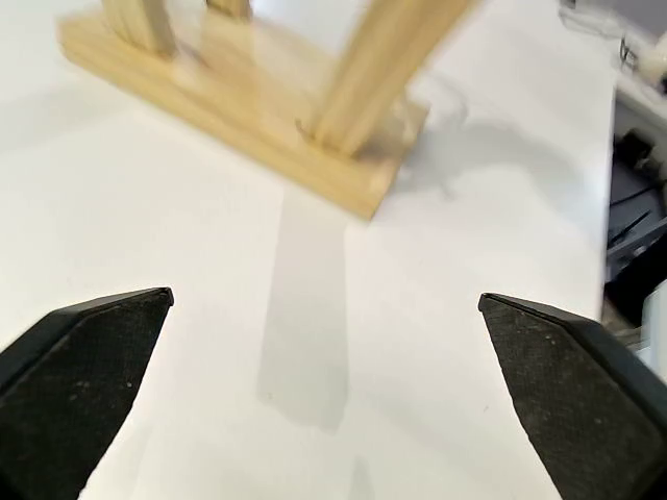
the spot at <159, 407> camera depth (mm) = 137
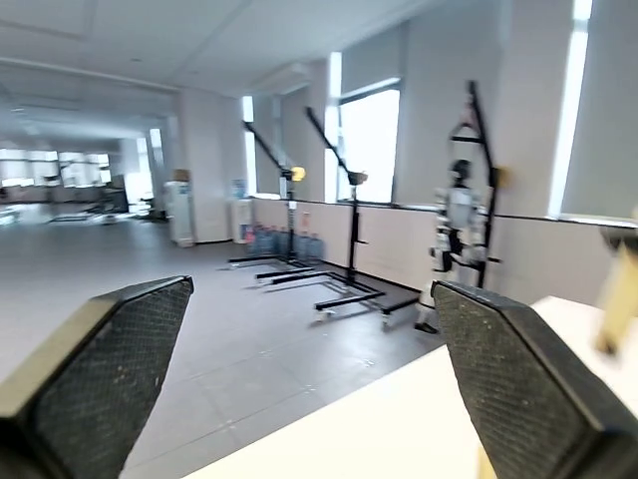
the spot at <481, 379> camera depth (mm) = 72
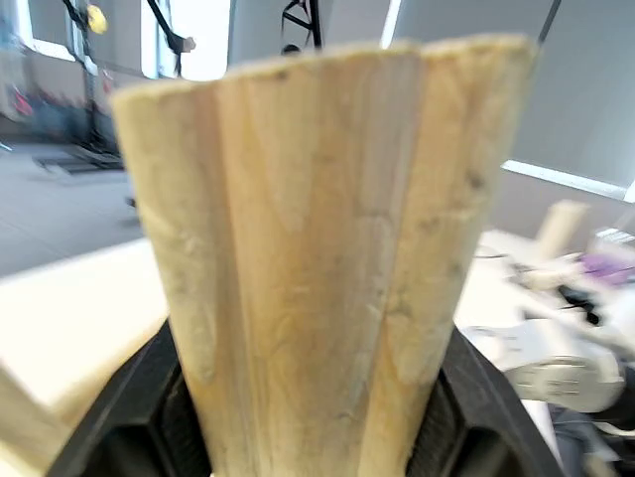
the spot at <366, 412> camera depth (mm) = 66
